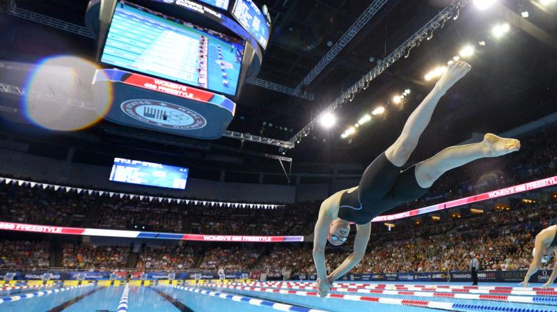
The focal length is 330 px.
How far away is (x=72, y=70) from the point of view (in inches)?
718

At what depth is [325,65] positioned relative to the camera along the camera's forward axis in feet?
54.2

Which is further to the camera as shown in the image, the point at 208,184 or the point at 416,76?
the point at 208,184

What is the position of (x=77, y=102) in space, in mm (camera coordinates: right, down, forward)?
(-11846, -3141, 19375)

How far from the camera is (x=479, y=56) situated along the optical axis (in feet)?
51.6

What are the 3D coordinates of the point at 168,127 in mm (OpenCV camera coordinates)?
(-4514, -1161, 13523)

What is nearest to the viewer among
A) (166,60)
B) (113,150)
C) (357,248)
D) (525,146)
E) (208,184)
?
(357,248)

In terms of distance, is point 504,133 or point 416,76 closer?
point 416,76

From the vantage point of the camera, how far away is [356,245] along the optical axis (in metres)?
4.48

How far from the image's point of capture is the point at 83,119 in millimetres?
24969

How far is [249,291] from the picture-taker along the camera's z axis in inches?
535

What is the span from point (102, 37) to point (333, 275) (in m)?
10.0

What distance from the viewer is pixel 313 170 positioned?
38.0 metres

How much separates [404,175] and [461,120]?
22658 mm

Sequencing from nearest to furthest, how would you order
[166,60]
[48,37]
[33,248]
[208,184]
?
[166,60] → [48,37] → [33,248] → [208,184]

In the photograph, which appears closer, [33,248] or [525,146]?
[525,146]

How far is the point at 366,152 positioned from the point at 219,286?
18.0 metres

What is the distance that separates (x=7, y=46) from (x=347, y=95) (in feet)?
58.2

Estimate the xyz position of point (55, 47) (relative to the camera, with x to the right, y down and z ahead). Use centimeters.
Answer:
(-1136, -551, 1672)

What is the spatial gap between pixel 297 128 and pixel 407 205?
11975 millimetres

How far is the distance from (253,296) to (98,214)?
26.3 meters

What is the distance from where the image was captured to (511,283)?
14375mm

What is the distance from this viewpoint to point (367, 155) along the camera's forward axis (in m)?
31.8
